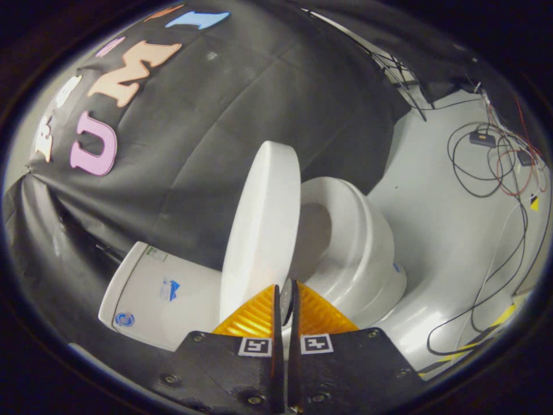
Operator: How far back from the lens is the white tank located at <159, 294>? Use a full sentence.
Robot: From where the picture was taken, the white tank located at <159, 294> is about 36.2 cm away.
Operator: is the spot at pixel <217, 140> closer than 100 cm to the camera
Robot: Yep.
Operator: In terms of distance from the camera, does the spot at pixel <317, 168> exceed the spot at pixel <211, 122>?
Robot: Yep.
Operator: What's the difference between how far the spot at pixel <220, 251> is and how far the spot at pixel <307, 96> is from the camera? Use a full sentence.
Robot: The extra depth of the spot at pixel <220, 251> over the spot at pixel <307, 96> is 30.5 cm.
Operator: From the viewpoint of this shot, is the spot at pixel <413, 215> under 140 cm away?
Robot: Yep.
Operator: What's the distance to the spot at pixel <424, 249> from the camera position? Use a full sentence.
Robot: In this image, the depth of the spot at pixel <424, 249> is roughly 44.2 cm.
